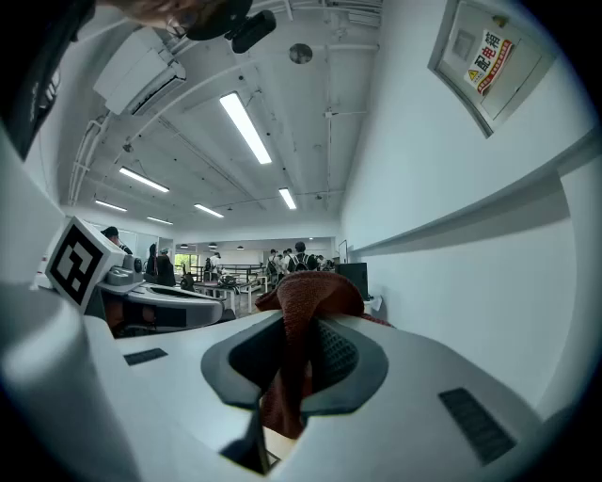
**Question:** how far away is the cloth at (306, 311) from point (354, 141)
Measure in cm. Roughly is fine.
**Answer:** 287 cm

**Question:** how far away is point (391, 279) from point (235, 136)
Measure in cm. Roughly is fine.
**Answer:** 337 cm

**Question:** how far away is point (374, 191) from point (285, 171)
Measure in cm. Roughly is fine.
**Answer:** 231 cm

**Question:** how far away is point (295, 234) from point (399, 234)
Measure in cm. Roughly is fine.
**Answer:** 406 cm

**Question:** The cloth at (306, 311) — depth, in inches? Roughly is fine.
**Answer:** 3 in

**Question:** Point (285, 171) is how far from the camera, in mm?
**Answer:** 3316 mm

